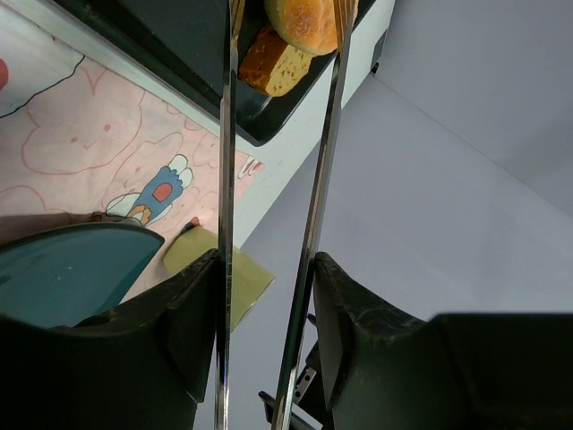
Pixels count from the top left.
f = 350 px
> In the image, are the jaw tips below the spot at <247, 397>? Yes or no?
no
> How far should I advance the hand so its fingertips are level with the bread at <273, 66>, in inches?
6.6
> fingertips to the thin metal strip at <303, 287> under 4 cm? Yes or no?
yes
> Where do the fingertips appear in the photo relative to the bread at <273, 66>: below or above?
below
